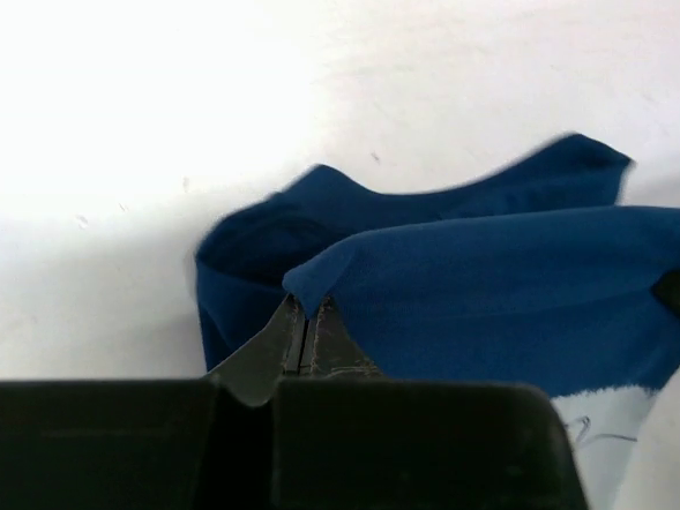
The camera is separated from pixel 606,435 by 0.293 m.
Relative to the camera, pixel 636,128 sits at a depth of 0.278 m.
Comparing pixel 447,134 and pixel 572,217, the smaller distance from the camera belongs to pixel 572,217.
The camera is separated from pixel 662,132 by 0.286 m.
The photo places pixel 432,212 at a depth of 0.234 m.
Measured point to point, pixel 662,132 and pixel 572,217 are 0.142 m apart.
